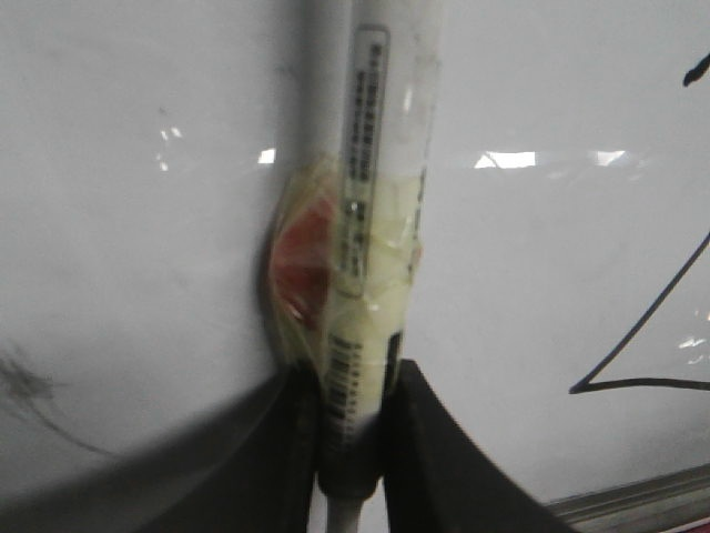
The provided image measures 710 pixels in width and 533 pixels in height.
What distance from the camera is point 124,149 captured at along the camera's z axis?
96mm

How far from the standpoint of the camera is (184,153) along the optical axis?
100 mm

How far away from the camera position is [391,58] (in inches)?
3.05

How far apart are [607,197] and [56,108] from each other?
0.409ft

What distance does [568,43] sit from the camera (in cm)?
12.3

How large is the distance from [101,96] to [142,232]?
2.4 centimetres

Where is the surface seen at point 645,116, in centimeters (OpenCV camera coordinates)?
(7.2, -3.2, 13.8)

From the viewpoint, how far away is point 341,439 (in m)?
0.095

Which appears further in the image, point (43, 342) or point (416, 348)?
point (416, 348)

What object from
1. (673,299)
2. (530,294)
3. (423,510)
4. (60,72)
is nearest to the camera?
(423,510)

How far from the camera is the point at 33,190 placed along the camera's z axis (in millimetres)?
93

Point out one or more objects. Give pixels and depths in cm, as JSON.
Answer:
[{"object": "marker", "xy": [372, 222], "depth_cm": 8.5}]

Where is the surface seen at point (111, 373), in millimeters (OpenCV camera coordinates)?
(-47, 25, 106)

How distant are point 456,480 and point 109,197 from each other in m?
0.073

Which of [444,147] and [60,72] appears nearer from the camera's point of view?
[60,72]

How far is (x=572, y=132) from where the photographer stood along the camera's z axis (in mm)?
131

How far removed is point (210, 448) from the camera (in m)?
0.119

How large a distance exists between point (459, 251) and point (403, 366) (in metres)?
0.034
